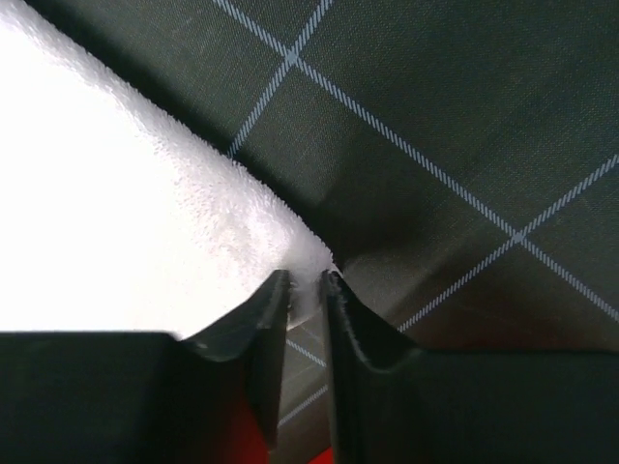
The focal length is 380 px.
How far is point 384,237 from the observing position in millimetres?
151

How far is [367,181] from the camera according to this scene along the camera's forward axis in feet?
0.463

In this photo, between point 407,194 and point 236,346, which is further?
point 407,194

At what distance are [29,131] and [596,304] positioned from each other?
8.95 inches

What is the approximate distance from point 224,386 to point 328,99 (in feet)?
0.343

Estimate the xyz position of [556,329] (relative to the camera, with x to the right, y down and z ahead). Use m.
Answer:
(0.103, 0.041, 0.157)

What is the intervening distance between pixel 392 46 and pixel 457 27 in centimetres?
2.0

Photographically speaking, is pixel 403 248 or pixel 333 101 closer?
pixel 333 101

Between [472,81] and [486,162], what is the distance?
0.092 feet

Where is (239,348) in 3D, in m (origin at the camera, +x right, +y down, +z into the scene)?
(-0.013, 0.022, 0.071)

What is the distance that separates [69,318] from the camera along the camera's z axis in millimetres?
191

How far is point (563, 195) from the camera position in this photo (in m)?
0.131

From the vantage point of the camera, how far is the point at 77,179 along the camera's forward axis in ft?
0.476

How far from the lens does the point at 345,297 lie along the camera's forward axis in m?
0.111

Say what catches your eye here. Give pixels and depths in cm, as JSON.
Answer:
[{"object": "towel", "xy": [116, 193], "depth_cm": 14.6}]

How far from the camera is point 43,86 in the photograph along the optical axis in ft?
0.423

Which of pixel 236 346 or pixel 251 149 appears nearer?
pixel 236 346

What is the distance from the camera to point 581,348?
15.9 centimetres
